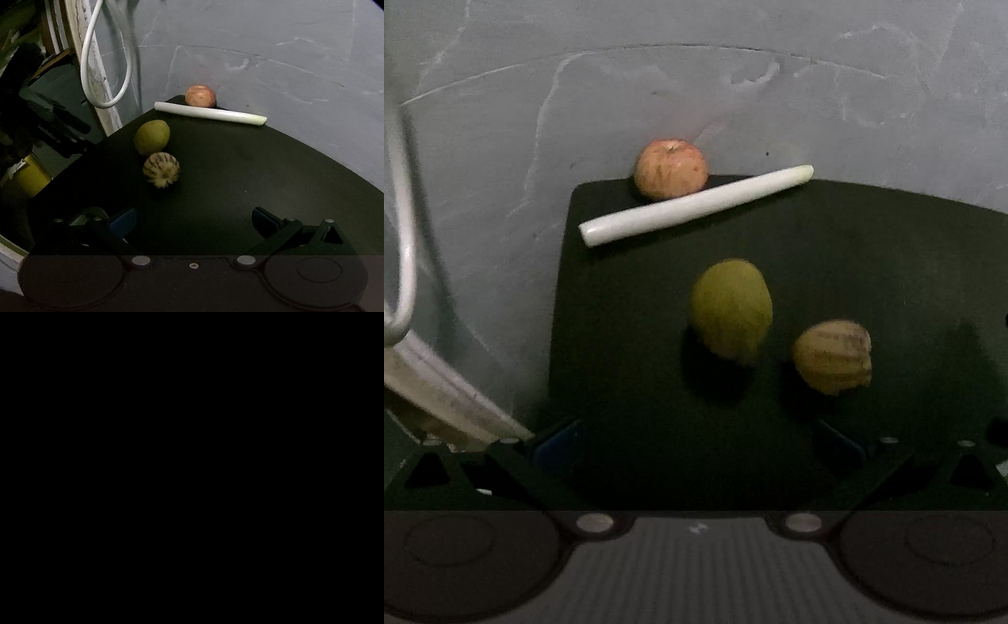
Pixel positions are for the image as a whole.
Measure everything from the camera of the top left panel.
Find the distance between the red apple at (201, 95) and the camera. Tell me briefly. The red apple at (201, 95) sits about 14 inches away.
Between the black table at (264, 168) and the white leek stalk at (211, 113), what's closest to the camera? Tell me briefly. I'd say the black table.
If you measured from the camera, would the striped yellow fruit at (161, 173) or the green lemon-like fruit at (152, 137) be closer? Tell me briefly. That would be the striped yellow fruit.
